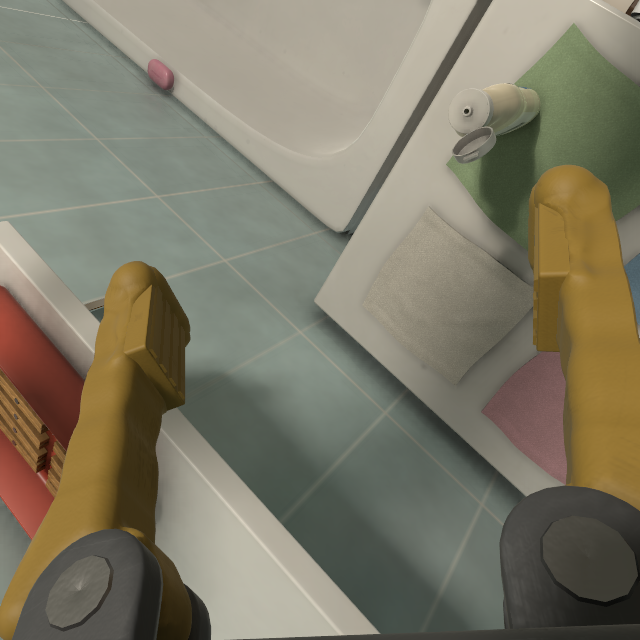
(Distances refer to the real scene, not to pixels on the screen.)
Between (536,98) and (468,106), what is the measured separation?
157 mm

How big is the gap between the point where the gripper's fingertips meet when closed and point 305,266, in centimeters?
84.5

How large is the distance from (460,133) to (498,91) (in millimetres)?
52

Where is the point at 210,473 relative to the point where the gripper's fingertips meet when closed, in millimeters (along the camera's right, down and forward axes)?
(-75, 115, 161)

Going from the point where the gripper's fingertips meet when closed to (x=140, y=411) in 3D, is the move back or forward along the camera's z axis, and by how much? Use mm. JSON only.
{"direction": "back", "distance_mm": 31}

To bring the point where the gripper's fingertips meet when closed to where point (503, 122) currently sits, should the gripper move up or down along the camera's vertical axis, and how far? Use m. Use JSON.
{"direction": "up", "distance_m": 0.180}

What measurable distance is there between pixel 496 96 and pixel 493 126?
3.2 centimetres

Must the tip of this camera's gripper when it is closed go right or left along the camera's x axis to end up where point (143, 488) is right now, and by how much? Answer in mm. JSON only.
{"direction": "left", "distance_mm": 40}

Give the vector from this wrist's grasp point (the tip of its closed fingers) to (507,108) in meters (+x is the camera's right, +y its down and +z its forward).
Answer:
(0.176, -0.188, 0.318)

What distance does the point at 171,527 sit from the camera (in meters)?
0.338

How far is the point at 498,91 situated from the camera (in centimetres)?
44.8

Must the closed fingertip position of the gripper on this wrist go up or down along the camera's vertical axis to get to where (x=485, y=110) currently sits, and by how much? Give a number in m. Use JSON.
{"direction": "up", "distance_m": 0.174}

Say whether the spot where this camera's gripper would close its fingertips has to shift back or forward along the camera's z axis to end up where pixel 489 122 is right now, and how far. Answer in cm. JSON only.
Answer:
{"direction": "forward", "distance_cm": 31.5}

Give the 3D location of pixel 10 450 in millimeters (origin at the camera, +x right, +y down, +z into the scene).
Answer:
(-297, 125, 448)

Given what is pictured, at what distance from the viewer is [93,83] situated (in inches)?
44.45

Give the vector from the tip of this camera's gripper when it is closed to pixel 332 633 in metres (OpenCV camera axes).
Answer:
(0.002, 0.196, 0.132)

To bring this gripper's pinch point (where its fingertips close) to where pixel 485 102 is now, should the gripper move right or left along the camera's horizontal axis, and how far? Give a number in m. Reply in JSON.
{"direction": "right", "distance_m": 0.145}

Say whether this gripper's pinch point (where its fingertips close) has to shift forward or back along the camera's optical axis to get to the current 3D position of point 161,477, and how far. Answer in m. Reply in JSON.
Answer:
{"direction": "forward", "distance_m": 0.188}

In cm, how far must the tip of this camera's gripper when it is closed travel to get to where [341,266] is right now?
65.6

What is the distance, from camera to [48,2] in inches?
53.55
